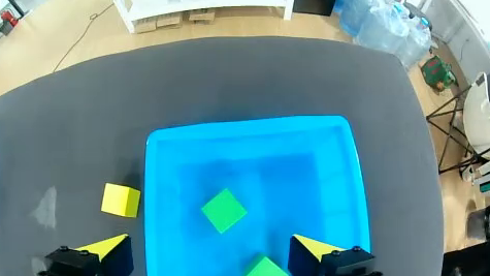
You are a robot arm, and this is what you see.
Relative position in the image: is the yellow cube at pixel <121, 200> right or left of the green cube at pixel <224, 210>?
Left.
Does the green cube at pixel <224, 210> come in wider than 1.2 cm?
Yes.
